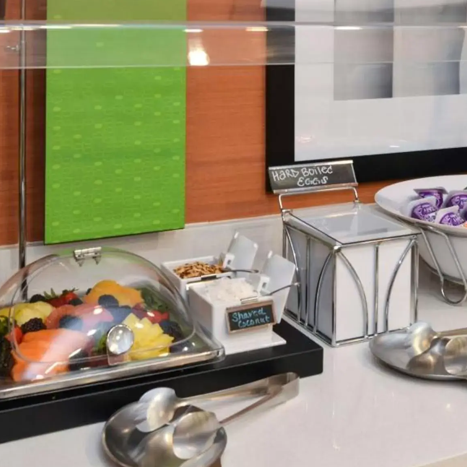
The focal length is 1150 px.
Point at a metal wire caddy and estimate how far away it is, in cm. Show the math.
Position in the image: (337, 258)
Edge pixels: (277, 196), (385, 331)
Size in the image = sqrt((385 - 277)^2 + (331 - 196)^2) = 173 px
True size: about 27.3 cm
Distance = focal length * true size / size in the image = 1150 * 27.3 / 173 = 181.5 cm
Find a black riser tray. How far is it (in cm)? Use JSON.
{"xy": [131, 391], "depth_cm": 150.1}
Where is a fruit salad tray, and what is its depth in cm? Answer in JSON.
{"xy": [80, 326], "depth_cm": 153.4}
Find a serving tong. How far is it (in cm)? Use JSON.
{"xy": [188, 448], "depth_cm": 140.3}
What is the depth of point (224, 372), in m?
1.560
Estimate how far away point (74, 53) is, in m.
1.309
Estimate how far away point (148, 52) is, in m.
1.350
